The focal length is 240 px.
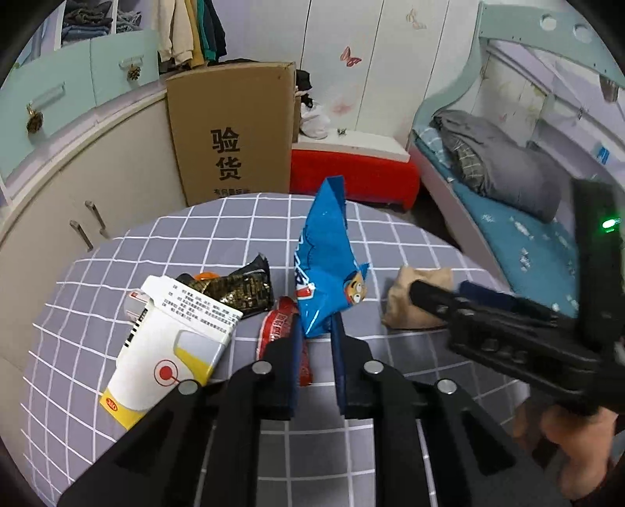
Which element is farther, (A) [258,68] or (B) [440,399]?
(A) [258,68]

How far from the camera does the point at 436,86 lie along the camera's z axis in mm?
1083

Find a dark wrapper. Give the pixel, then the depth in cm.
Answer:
(238, 291), 16.3 cm

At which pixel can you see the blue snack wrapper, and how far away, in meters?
(326, 257), 0.123 meters

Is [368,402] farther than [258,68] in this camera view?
No

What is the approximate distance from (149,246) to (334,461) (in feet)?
0.812

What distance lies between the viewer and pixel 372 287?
0.657 feet

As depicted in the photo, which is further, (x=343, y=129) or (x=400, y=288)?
(x=343, y=129)

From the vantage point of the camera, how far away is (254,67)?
1.780 feet

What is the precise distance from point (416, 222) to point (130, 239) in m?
1.522

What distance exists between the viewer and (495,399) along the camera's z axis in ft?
0.439

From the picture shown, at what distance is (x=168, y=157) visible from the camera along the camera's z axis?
73.0cm

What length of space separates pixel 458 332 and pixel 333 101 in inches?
59.35

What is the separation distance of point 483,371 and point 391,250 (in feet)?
0.486

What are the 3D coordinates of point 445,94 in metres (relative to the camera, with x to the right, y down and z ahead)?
(0.848, -1.084, 1.101)

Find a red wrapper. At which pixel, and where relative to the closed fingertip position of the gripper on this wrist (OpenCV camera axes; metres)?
(279, 324), offset (-0.022, 0.006, 0.020)

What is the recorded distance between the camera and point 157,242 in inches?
8.17

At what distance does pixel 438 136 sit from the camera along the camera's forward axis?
118.0 cm

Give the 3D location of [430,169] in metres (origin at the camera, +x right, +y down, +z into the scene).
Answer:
(0.655, -0.520, 1.180)

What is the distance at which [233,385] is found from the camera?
64 mm
